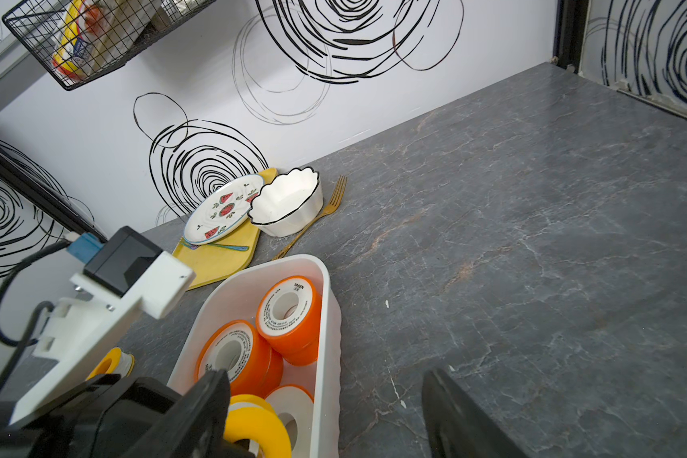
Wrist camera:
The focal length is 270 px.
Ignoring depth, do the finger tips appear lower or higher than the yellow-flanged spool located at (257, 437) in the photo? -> Higher
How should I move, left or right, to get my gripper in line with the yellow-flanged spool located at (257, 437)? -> left
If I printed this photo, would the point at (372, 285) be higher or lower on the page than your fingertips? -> Higher
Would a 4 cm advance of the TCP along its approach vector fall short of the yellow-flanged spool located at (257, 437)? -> No
